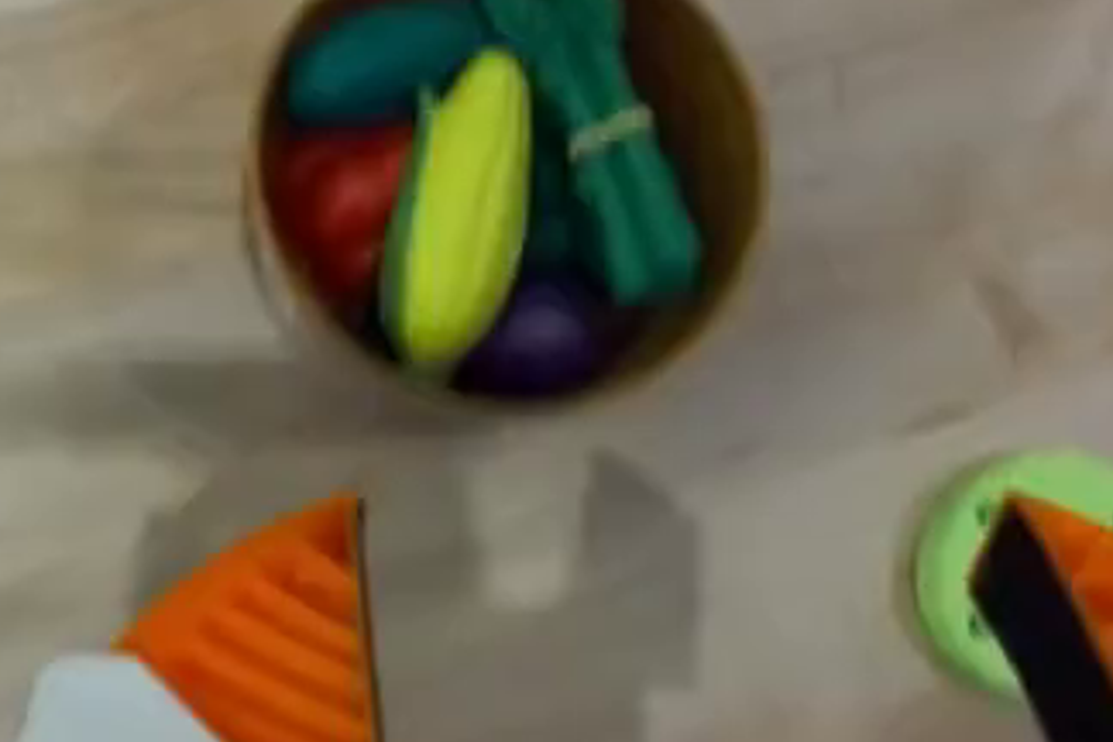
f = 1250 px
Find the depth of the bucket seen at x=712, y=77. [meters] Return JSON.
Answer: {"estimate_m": 0.379}
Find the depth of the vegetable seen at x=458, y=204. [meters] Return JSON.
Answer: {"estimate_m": 0.355}
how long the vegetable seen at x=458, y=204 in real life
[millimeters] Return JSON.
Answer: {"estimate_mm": 96}
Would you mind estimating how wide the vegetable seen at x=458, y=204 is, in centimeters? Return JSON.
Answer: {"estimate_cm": 3.8}
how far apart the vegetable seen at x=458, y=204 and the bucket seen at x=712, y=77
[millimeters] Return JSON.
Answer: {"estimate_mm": 94}
